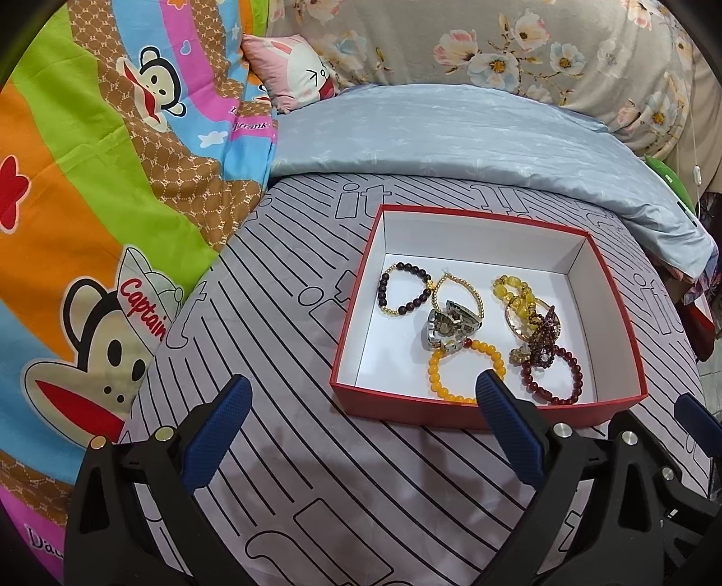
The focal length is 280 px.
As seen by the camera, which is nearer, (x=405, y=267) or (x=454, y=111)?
(x=405, y=267)

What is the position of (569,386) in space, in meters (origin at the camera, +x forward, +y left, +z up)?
(0.183, -0.183, -0.082)

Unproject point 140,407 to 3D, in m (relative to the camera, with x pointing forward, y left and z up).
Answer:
(0.196, 0.223, -0.116)

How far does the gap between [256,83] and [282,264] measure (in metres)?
0.772

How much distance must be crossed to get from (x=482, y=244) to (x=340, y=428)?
8.73 inches

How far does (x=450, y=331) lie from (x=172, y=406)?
0.857 feet

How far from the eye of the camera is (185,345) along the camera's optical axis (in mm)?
245

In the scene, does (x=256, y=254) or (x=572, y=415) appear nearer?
(x=572, y=415)

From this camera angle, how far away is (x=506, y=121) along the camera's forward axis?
1.983 feet

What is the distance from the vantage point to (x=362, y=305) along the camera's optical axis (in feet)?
0.698

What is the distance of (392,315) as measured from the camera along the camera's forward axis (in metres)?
0.252

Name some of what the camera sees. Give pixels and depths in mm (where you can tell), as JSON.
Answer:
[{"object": "cartoon monkey blanket", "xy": [90, 180]}, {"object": "blue quilt", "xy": [451, 135], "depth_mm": 490}, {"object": "thin gold bead bracelet", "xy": [472, 289]}, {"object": "floral cover", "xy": [541, 45]}, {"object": "dark red bead bracelet", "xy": [553, 376]}, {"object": "gold bangle", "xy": [518, 322]}]

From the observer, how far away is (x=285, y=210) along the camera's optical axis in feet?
1.296

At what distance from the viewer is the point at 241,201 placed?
421mm

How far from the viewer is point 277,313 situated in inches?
10.44

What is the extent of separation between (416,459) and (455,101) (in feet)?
3.281

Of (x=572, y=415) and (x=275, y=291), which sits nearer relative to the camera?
(x=572, y=415)

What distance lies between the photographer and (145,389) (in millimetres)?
210
